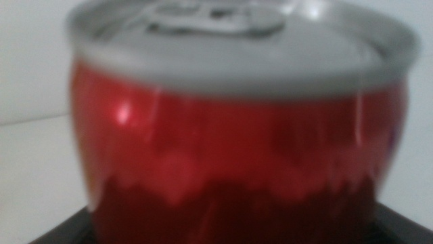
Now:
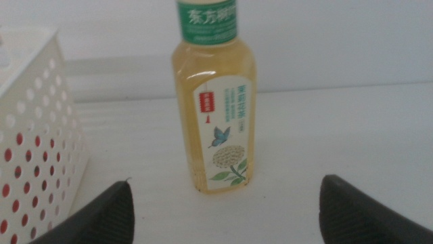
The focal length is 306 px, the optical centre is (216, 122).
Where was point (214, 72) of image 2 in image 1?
out of view
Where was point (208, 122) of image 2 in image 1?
out of view
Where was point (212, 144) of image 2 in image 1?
out of view
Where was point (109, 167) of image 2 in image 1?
out of view
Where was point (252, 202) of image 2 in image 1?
out of view
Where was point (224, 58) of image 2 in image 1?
out of view
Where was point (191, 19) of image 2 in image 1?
out of view
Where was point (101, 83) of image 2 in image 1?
out of view
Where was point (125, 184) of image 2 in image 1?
on the gripper
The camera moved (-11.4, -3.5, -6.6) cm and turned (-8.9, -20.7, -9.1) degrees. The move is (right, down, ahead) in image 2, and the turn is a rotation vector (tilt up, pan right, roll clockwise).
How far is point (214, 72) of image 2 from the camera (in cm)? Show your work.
In image 1: out of view, so can't triangulate
Depth ≈ 20.7 cm
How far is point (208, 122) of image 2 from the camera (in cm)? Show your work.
In image 1: out of view, so can't triangulate
Depth ≈ 23.2 cm
